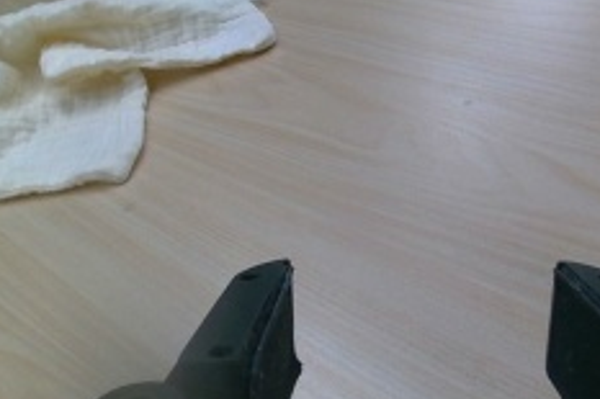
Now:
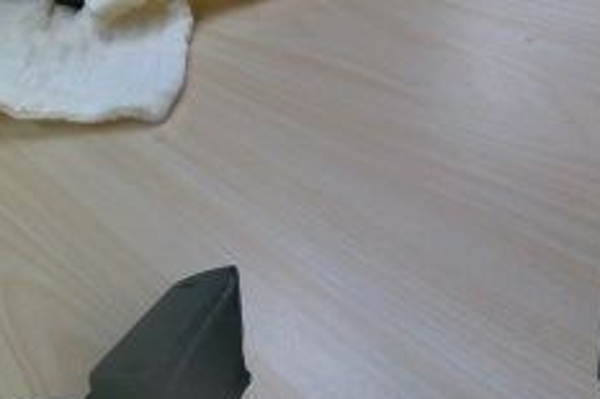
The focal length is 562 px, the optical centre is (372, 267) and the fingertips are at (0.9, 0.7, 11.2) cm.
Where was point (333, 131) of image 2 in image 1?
[288, 192]
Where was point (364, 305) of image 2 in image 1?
[323, 354]
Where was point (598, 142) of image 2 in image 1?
[531, 193]
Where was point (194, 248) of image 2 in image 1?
[163, 310]
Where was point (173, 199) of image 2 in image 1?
[141, 263]
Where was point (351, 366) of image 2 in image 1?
out of view
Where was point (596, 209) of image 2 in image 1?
[531, 254]
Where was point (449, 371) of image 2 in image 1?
out of view
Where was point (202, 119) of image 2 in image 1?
[166, 187]
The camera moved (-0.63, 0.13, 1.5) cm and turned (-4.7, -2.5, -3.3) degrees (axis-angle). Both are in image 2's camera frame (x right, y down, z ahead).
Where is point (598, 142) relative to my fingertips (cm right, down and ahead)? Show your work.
In image 1: (531, 193)
Lens distortion: small
Corrected for the turn = (531, 193) rotated by (4.7, 2.5, 3.3) degrees = (566, 154)
Shift in x = 566 − 598 = -32 px
Pixels from centre = 566 − 372 = 194 px
Depth = (focal length × move right − pixels from centre × move ahead) / shift = (562 × (-0.63) − 194 × 1.5) / (-32) = (-354.06 − 291) / (-32) = -645.06 / (-32) = 20.2 cm
Right of the camera = (x − centre x) × depth / focal length = (598 − 372) × 20.2 / 562 = 8.1 cm
Down from the camera = (y − centre y) × depth / focal length = (142 − 267) × 20.2 / 562 = -4.5 cm
Offset = (right, down, depth) − fingertips = (8.1, -4.5, 20.2) − (0.9, 0.7, 11.2) = (7.2, -5.2, 9.0) cm
Would the fingertips close on that exact spot? no
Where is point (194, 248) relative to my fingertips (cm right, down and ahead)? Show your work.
In image 1: (163, 310)
Lens distortion: small
Corrected for the turn = (163, 310) rotated by (4.7, 2.5, 3.3) degrees = (190, 252)
Shift in x = 190 − 194 = -4 px, too small to triangulate
Depth ≈ 19.5 cm
Right of the camera = (x − centre x) × depth / focal length = (194 − 372) × 19.5 / 562 = -6.2 cm
Down from the camera = (y − centre y) × depth / focal length = (248 − 267) × 19.5 / 562 = -0.7 cm
Offset = (right, down, depth) − fingertips = (-6.2, -0.7, 19.5) − (0.9, 0.7, 11.2) = (-7.1, -1.4, 8.3) cm
Would the fingertips close on that exact spot? no
